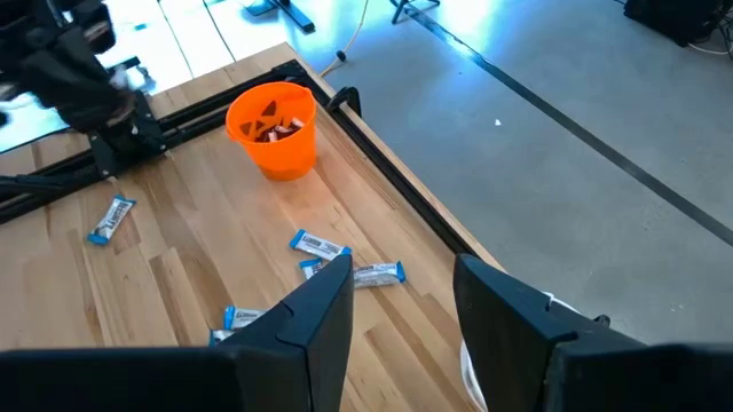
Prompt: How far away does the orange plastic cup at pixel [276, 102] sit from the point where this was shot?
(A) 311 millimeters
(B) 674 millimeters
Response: (B)

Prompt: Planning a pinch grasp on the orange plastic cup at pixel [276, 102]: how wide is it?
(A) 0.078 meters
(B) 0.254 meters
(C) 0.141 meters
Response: (C)

